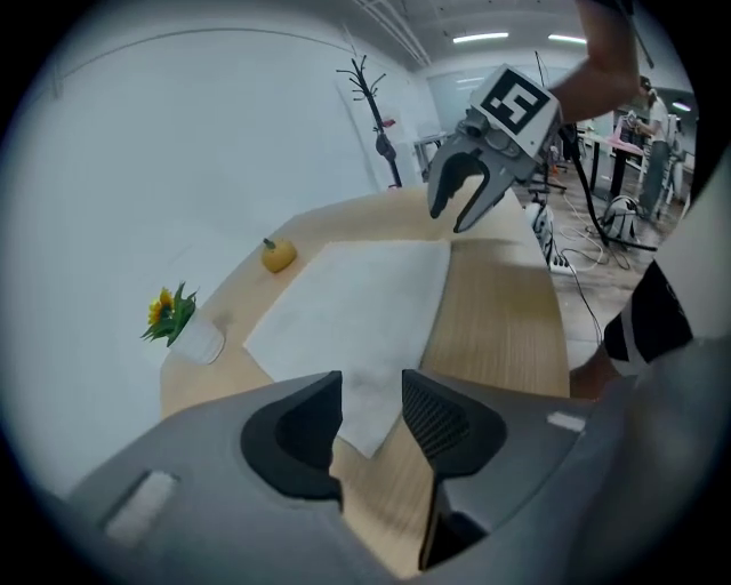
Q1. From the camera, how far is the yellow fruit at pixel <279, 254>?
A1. approx. 40.3 centimetres

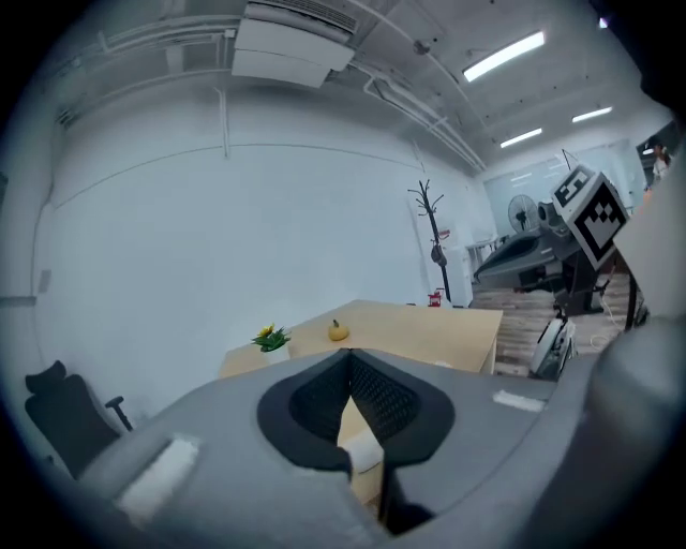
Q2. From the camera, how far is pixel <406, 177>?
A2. approx. 178.4 centimetres

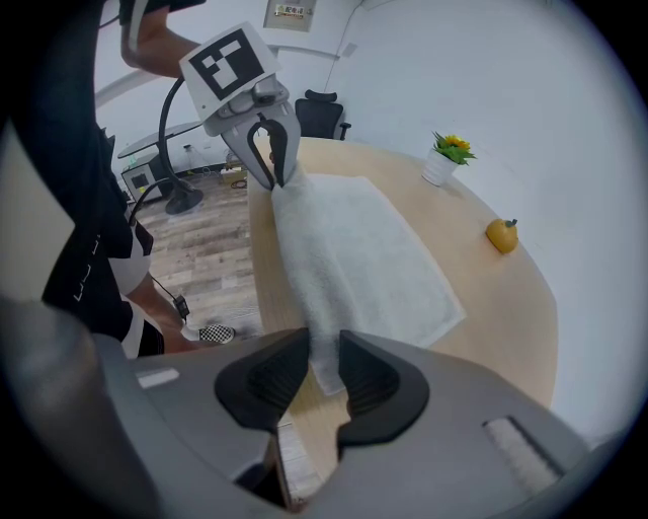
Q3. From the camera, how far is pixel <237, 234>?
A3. approx. 106.5 centimetres

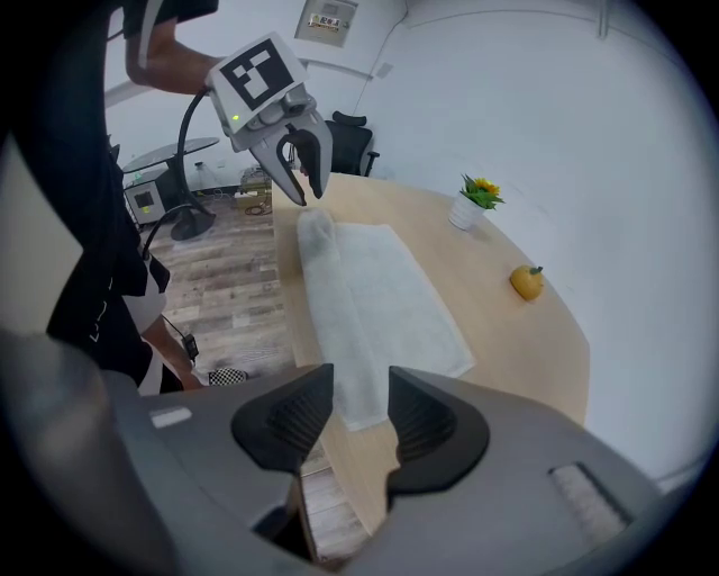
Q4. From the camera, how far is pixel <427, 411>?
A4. approx. 6.7 centimetres

